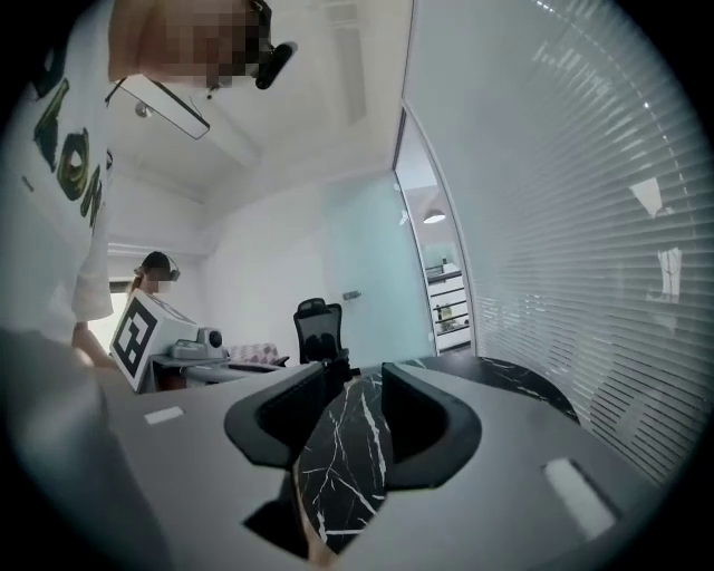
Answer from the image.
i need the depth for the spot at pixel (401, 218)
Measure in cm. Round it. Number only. 180
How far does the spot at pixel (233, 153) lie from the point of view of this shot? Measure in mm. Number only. 1598
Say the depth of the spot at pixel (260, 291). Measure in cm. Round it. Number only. 199
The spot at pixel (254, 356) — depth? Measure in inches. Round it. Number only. 46
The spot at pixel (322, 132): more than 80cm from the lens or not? Yep
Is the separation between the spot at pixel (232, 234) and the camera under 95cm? Nope
